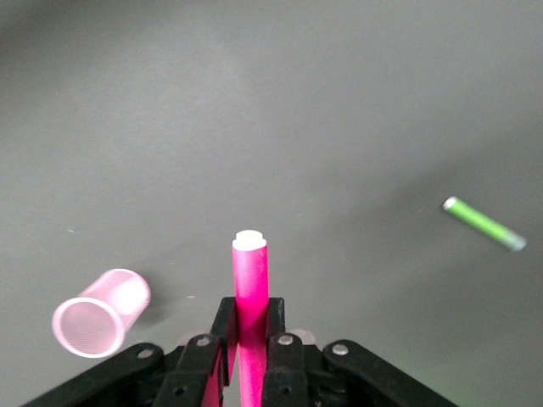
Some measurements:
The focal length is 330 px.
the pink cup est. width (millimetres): 86
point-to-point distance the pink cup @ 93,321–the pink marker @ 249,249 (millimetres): 453
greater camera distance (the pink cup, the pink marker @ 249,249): pink cup
